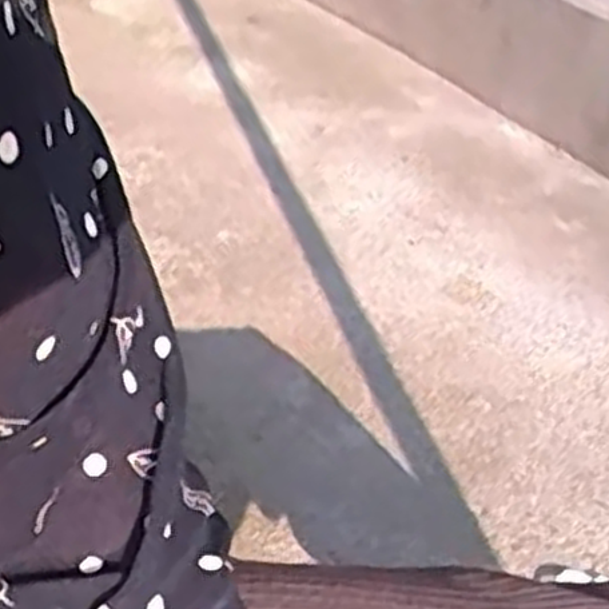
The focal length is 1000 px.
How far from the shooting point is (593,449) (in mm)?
1044

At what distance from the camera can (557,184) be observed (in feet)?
4.68

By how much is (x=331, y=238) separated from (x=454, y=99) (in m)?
0.48

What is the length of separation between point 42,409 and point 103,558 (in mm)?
51

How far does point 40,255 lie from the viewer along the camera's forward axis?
0.22 meters

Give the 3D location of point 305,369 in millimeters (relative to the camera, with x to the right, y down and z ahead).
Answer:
(0, 73, 1115)

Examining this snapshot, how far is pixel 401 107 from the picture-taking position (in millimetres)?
1622

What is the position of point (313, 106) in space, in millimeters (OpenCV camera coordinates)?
(13, -313, 1620)

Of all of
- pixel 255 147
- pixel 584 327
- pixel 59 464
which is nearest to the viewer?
pixel 59 464

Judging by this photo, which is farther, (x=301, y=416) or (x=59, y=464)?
(x=301, y=416)

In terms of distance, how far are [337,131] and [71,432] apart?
4.337 feet

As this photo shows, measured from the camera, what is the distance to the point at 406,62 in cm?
175.2

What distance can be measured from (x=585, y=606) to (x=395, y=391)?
0.76 m

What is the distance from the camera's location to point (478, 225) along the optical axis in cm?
136.8

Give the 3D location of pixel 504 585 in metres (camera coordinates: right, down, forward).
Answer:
(0.071, 0.100, 0.354)

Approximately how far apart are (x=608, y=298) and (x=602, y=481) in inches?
12.43

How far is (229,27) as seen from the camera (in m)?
1.84

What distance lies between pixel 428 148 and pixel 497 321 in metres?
0.42

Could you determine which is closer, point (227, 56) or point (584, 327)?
point (584, 327)

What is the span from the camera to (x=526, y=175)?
4.783ft

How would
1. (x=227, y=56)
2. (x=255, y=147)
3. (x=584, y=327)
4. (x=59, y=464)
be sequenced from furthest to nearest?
(x=227, y=56)
(x=255, y=147)
(x=584, y=327)
(x=59, y=464)

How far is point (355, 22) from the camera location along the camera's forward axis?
6.001 feet

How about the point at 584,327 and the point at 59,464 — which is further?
the point at 584,327
